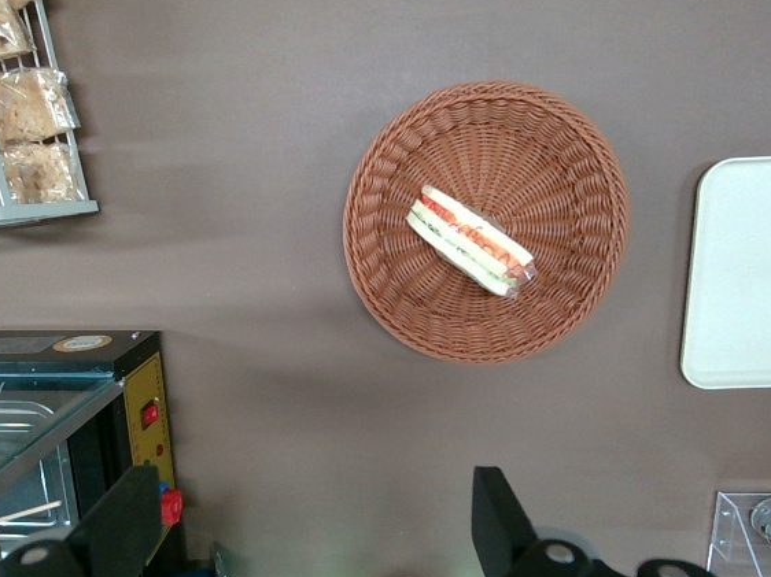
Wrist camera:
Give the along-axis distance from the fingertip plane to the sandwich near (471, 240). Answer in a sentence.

Counting only the direction the gripper points, the sandwich near (471, 240) is ahead of the jaw tips by 37.0 cm.

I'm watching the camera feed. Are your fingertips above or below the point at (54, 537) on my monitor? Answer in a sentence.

The fingertips appear above the point at (54, 537) in the picture.

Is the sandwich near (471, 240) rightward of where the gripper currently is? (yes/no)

Yes.

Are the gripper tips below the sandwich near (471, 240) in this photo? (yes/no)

Yes.

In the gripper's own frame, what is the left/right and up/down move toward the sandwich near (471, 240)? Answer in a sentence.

The sideways and vertical offset from the gripper's axis to the sandwich near (471, 240) is 12.2 cm right and 5.4 cm up.

